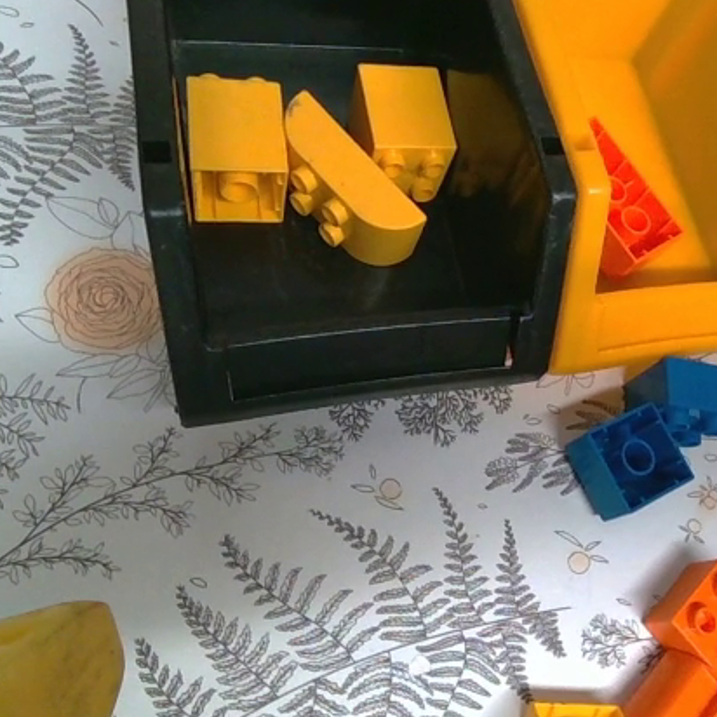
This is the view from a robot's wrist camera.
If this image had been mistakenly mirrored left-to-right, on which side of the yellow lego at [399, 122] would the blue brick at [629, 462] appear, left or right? left
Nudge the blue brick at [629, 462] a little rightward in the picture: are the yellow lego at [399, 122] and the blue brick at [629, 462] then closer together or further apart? further apart
